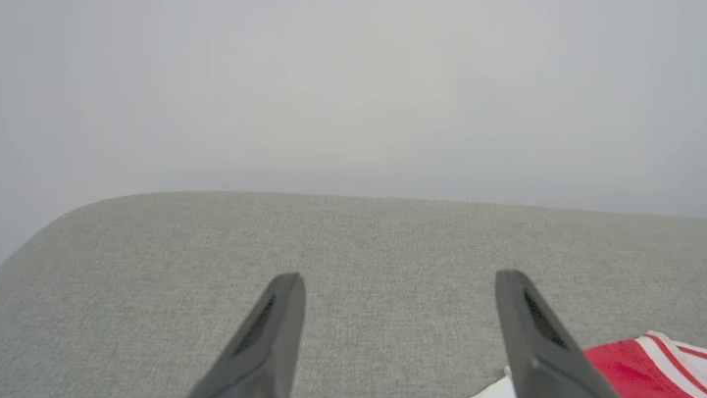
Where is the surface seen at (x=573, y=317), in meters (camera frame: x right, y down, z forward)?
(0.133, 0.072, 0.278)

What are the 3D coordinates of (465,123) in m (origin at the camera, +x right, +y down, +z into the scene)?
(0.123, -0.085, 0.527)

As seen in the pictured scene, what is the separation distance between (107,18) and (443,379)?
45.3 cm

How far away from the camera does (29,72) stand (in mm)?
521

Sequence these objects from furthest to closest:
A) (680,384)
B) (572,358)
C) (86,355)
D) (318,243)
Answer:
(318,243)
(86,355)
(680,384)
(572,358)

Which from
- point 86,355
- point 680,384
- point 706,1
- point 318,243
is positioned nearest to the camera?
point 680,384

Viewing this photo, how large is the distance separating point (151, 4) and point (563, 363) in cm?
50.1

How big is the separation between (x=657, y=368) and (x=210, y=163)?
19.13 inches

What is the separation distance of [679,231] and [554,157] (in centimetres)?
21.4

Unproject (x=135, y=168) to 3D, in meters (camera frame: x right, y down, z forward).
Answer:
(-0.253, -0.036, 0.588)

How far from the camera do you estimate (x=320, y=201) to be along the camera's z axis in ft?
1.32

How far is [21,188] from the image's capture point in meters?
0.62

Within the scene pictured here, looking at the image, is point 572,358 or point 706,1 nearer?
point 572,358

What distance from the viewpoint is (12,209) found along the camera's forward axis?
0.64 metres

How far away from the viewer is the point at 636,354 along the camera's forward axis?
24.6cm

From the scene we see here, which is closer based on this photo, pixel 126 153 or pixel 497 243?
pixel 497 243

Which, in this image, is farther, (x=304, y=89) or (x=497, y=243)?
(x=304, y=89)

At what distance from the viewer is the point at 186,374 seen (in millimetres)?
266

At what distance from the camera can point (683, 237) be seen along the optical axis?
34.1cm

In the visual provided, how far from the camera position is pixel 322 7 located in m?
0.47

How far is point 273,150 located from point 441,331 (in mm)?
342

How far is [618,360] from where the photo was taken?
0.24 meters

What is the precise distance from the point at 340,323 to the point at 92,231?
0.22m
